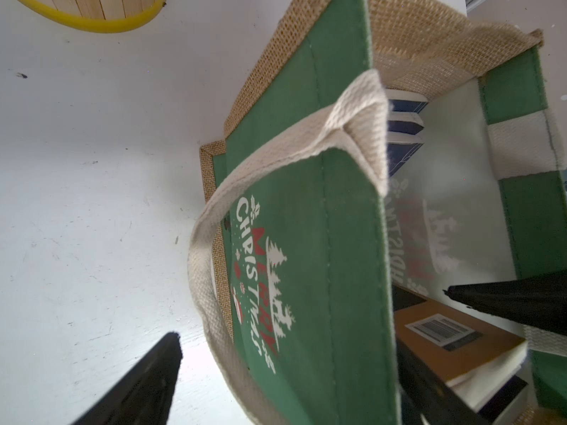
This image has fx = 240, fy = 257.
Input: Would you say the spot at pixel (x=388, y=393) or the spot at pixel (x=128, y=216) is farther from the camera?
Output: My answer is the spot at pixel (x=128, y=216).
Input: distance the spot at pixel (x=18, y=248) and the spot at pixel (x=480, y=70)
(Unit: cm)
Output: They're about 38.8 centimeters apart.
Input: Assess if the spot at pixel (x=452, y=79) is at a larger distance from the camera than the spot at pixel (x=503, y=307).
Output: Yes.
